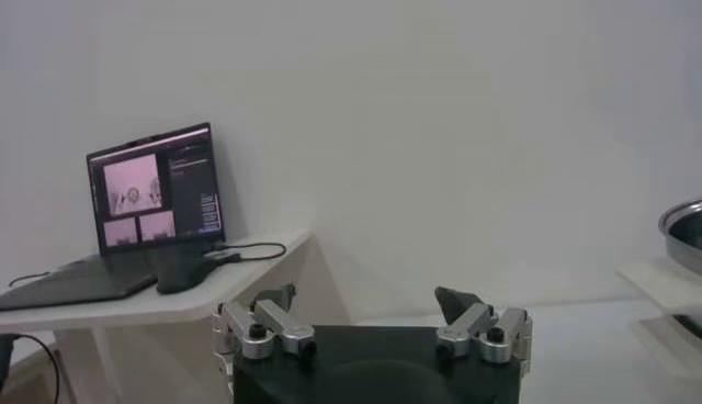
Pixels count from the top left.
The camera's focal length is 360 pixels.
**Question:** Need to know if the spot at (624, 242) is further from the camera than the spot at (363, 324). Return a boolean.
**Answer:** False

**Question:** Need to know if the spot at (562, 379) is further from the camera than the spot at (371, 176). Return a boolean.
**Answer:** False

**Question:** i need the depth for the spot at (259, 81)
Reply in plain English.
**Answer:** Depth: 74.1 cm.

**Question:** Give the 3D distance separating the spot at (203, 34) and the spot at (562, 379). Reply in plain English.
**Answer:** It comes to 88.3 cm.

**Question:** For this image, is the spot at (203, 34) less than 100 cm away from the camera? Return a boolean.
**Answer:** True

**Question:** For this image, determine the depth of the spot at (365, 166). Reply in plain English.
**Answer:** Looks like 70.3 cm.

